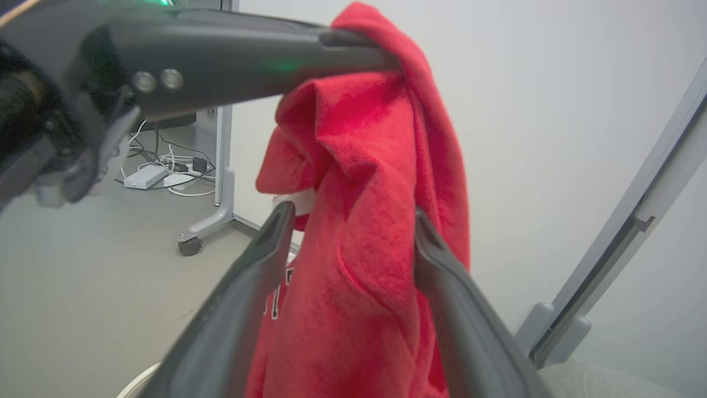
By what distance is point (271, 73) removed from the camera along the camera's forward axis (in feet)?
0.22

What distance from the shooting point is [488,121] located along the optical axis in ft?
1.84

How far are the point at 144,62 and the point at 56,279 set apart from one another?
960 mm

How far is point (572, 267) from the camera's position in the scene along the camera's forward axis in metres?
0.58

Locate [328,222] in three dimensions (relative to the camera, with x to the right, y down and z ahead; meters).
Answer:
(-0.008, 0.007, 0.088)

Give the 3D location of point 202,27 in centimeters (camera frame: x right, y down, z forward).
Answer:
(-3.4, -3.9, 6.0)

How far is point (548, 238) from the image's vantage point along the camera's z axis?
1.913ft

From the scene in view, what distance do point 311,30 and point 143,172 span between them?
1.42 m

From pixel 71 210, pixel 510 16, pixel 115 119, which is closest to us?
pixel 115 119

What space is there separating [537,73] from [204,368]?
64.6 centimetres

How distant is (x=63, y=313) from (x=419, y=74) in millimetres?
901

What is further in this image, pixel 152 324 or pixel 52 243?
pixel 52 243

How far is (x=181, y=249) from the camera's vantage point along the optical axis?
0.82 m

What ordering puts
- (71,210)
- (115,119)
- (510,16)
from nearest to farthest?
(115,119), (510,16), (71,210)

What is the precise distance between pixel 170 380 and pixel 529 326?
808mm

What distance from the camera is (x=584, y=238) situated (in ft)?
1.82

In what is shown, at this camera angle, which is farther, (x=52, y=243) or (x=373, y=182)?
(x=52, y=243)

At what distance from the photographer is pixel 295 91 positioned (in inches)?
2.91

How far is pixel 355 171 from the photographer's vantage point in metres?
0.08

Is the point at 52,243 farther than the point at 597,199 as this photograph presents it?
Yes

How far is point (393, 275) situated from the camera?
7.8 cm

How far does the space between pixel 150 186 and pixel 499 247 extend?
1.30 meters

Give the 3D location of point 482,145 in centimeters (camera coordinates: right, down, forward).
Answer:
(27.2, -11.4, 58.1)
